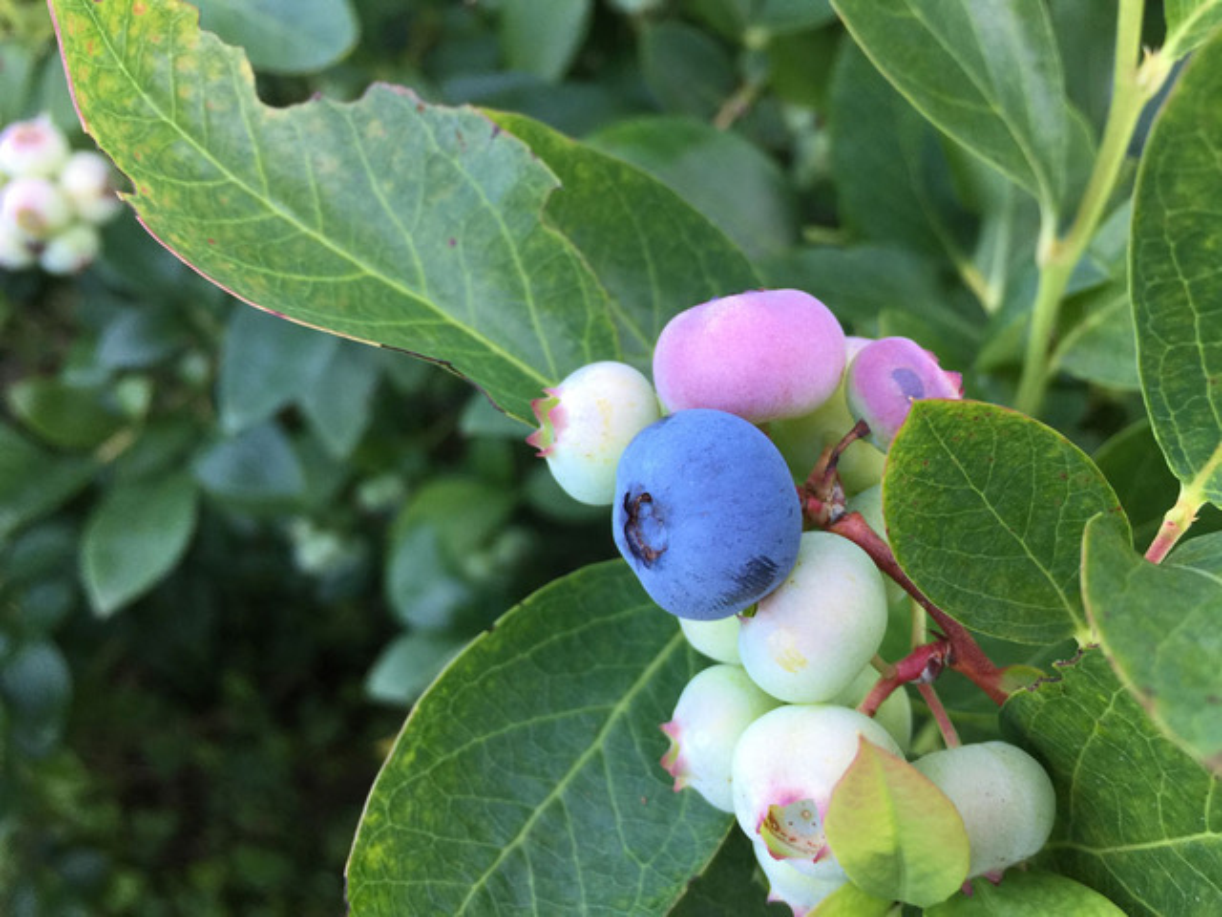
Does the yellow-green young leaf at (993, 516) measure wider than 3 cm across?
No.
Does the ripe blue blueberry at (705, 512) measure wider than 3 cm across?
No.
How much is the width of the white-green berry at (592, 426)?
Approximately 1 cm.
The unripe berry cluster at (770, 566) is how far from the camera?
Approximately 11 cm.
